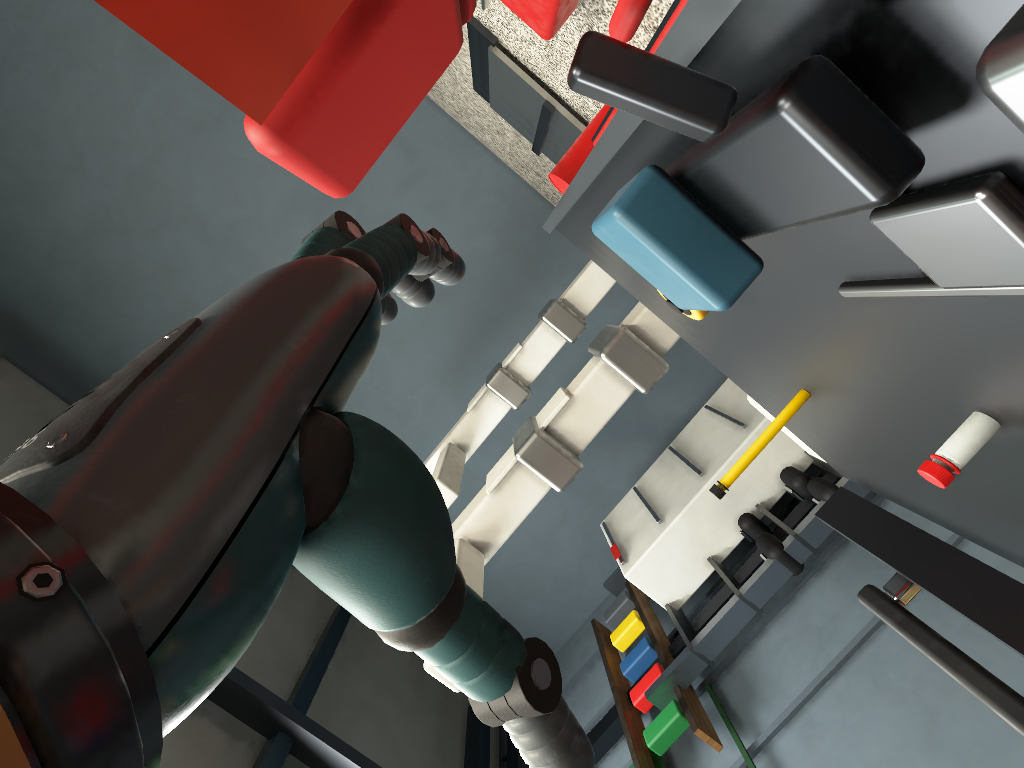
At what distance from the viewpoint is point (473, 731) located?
5.003 m

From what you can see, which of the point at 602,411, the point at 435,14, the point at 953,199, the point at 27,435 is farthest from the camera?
the point at 27,435

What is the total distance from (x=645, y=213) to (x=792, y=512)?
13.754 feet

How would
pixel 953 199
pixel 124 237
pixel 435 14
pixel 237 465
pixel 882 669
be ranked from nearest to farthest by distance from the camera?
pixel 237 465, pixel 953 199, pixel 435 14, pixel 882 669, pixel 124 237

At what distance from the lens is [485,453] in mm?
5316

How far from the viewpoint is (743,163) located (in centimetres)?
22.8

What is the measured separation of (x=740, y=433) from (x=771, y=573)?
96.1cm

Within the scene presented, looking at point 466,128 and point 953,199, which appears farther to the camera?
point 466,128

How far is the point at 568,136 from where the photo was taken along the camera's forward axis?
3004 millimetres

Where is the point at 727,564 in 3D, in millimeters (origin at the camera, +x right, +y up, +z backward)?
(1662, -1392, -4341)

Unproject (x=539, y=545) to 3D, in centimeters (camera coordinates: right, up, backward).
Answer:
(26.7, -156.9, -546.7)

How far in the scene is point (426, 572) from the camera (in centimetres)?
11.0

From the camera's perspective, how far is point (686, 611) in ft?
14.337

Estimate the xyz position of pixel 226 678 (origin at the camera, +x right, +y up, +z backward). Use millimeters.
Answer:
(-1788, -1844, -3524)

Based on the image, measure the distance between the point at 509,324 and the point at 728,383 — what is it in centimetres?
195.4

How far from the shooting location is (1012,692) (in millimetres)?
545

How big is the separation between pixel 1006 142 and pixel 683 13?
11.8 cm

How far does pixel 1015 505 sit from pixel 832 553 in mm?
3628

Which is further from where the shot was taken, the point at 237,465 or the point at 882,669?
the point at 882,669

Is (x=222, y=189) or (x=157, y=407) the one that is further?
(x=222, y=189)

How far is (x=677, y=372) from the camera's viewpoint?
5.257 m

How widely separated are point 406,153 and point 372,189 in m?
0.430

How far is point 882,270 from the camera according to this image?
0.294 meters
